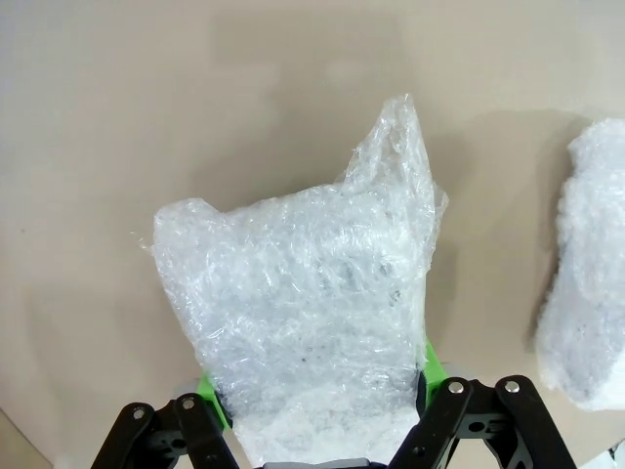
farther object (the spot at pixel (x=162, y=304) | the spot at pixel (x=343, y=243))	spot at pixel (x=162, y=304)
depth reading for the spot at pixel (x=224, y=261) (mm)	98
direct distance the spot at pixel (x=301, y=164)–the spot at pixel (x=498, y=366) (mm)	178
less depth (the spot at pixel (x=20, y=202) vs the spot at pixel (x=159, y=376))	spot at pixel (x=20, y=202)
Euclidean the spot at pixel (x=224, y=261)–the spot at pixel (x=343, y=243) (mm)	34
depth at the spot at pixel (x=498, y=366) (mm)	200
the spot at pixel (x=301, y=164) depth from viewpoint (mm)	146
